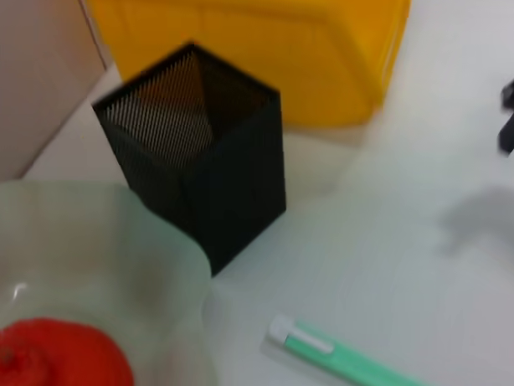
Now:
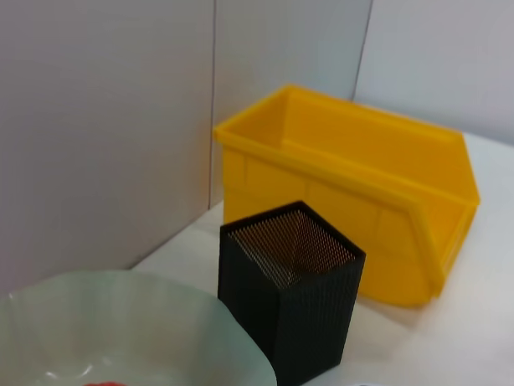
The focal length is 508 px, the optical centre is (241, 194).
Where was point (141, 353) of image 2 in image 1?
[60, 267]
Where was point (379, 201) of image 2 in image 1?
[288, 12]
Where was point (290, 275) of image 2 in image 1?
[208, 131]
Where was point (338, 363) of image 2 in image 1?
[285, 209]
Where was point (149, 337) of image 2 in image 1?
[62, 249]
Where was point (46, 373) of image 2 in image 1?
out of view
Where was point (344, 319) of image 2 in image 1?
[275, 168]
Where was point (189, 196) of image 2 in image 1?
[70, 64]
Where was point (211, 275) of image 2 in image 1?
hidden
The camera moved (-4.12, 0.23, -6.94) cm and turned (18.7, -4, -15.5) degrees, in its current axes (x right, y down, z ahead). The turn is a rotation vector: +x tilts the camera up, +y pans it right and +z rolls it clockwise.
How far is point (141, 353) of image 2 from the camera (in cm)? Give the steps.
Same point in image 1: (60, 267)
Lens distortion: small
Without the rotation = (60, 267) rotated by (-18.7, 4, 15.5) degrees = (48, 392)
Disparity in x = 48 − 141 = -93 px
Pixels from centre = 48 − 241 = -193 px
Depth = (focal length × move right − pixels from centre × move ahead) / disparity = (508 × (-4.12) − (-193) × (-6.94)) / (-93) = (-2092.96 − 1339.42) / (-93) = -3432.38 / (-93) = 36.9 cm
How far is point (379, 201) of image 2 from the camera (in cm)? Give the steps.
Same point in image 1: (288, 12)
Lens distortion: small
Without the rotation = (288, 12) rotated by (-18.7, 4, 15.5) degrees = (344, 205)
Disparity in x = 344 − 379 = -35 px
Pixels from centre = 344 − 241 = 103 px
Depth = (focal length × move right − pixels from centre × move ahead) / disparity = (508 × (-4.12) − 103 × (-6.94)) / (-35) = (-2092.96 − (-714.82)) / (-35) = -1378.14 / (-35) = 39.4 cm
